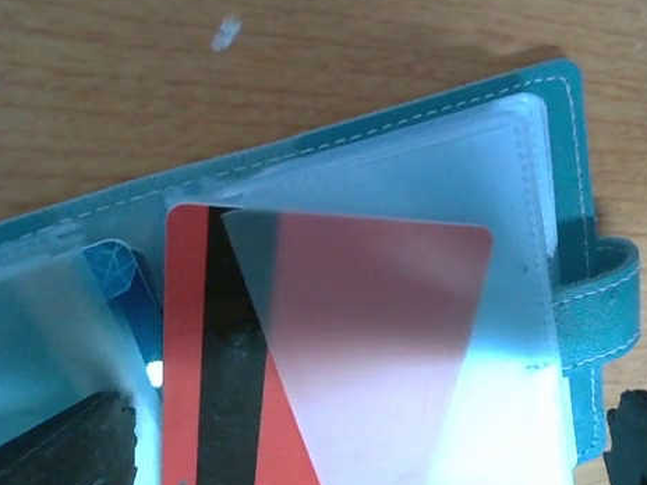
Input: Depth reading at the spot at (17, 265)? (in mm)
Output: 87
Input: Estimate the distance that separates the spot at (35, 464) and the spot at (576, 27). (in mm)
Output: 116
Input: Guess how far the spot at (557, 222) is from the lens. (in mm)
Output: 111
